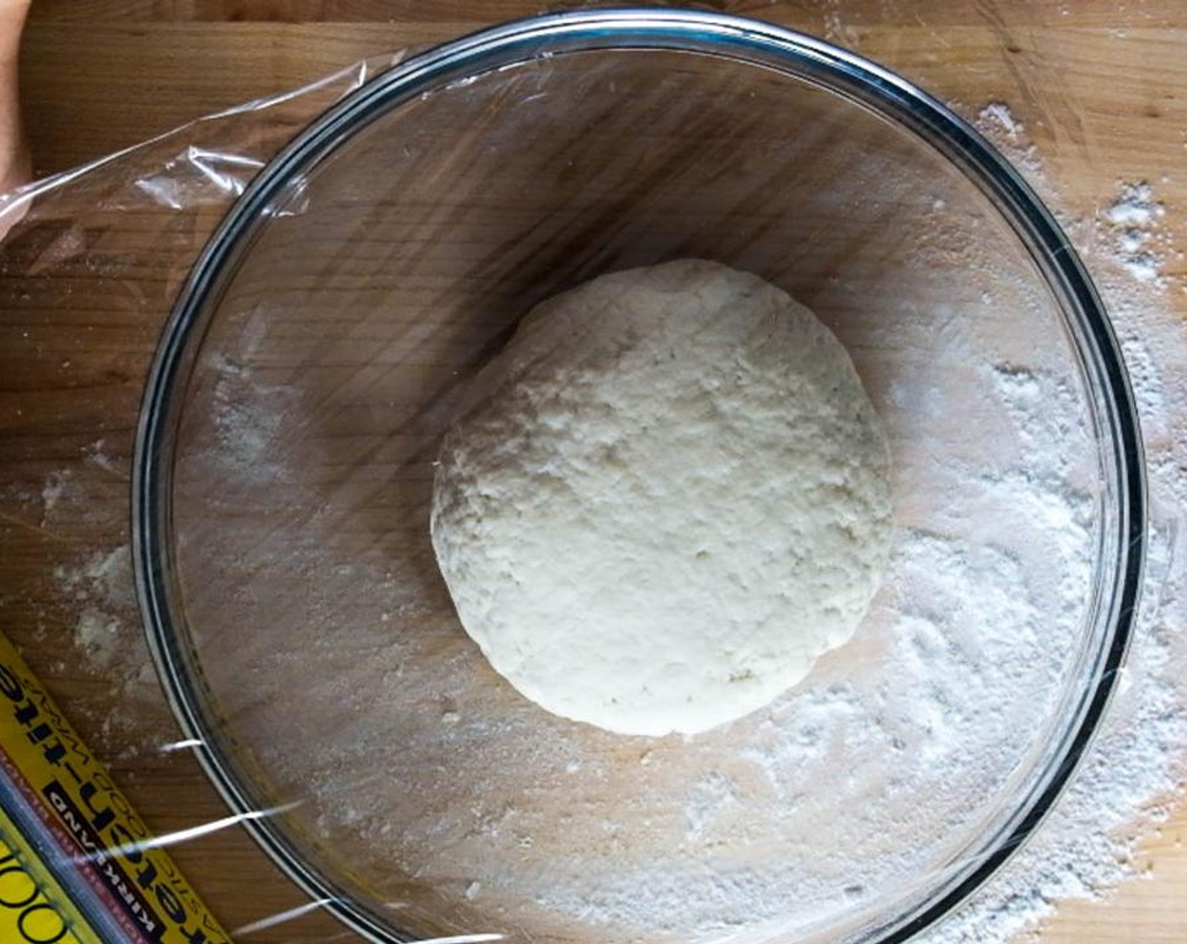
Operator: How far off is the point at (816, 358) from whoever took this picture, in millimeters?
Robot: 514 millimeters
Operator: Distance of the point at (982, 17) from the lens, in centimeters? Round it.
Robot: 55 centimeters
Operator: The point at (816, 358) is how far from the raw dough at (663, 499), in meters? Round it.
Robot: 0.06 meters
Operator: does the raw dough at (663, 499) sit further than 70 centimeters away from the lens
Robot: Nope
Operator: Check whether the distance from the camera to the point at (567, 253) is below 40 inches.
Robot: Yep
